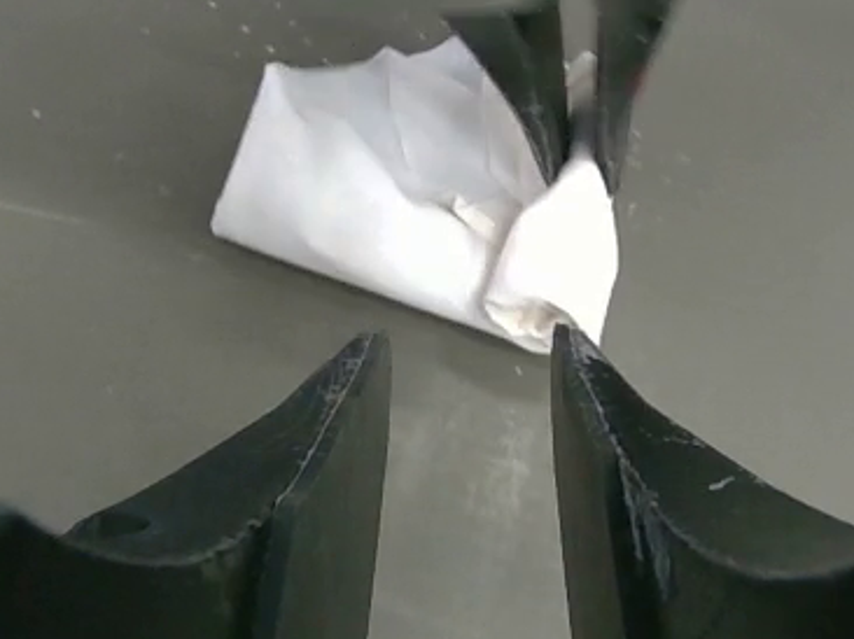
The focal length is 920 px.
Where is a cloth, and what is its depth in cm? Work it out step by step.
Position in the image: (381, 178)
Opposite edges: (253, 106), (617, 239)
Span in pixels = sqrt((617 - 253)**2 + (239 - 106)**2) = 388 px
Real span ~ 11.4 cm
Depth = focal length * real span / span in pixels = 920 * 11.4 / 388 = 27.0 cm
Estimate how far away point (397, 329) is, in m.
0.272
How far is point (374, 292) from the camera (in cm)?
27.6
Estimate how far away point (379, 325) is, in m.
0.271
